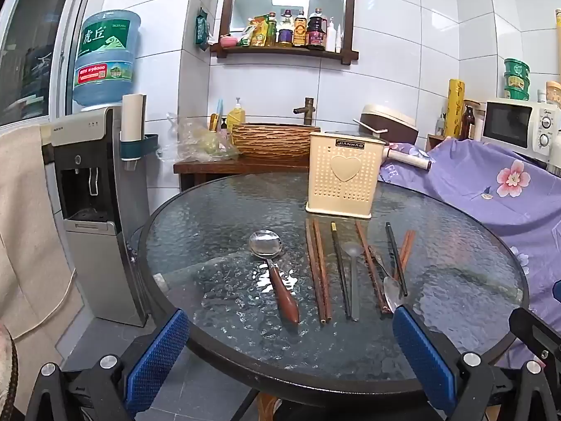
Please check if the cream utensil holder at (344, 164)'s width goes beyond 210 millimetres.
[A] Yes
[B] No

[B] No

Camera-to-black chopstick at (390, 231) range?
[A] 209 millimetres
[B] 440 millimetres

[B] 440 millimetres

